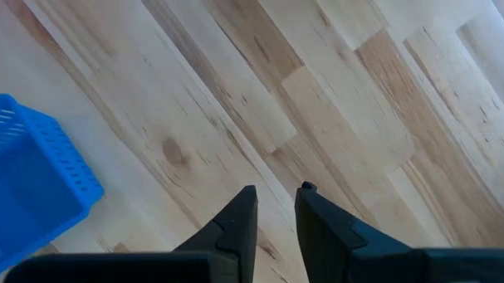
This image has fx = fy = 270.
1. Determine the axial distance between the fingertips and the blue basket seen at column 41, row 187. Use a full sentence.
The forward distance from the fingertips along the gripper's pointing direction to the blue basket seen at column 41, row 187 is 5.2 inches.
2. How far to the left or right of where the gripper is pointing is the blue basket seen at column 41, row 187? Use a full sentence.
Relative to the jaws, the side-to-side position of the blue basket seen at column 41, row 187 is 8.5 inches to the left.
